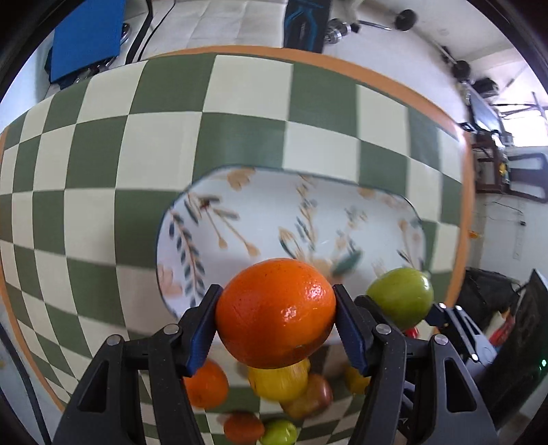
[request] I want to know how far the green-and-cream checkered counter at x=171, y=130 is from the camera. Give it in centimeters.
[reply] 16.0 cm
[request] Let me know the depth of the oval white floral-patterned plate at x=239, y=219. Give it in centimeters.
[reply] 17.7 cm
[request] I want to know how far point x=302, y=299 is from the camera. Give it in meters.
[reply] 0.086 m
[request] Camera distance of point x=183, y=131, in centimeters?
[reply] 16.3 cm
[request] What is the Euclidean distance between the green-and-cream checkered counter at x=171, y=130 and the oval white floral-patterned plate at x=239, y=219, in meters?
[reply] 0.107 m
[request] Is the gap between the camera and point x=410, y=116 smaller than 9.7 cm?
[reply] no
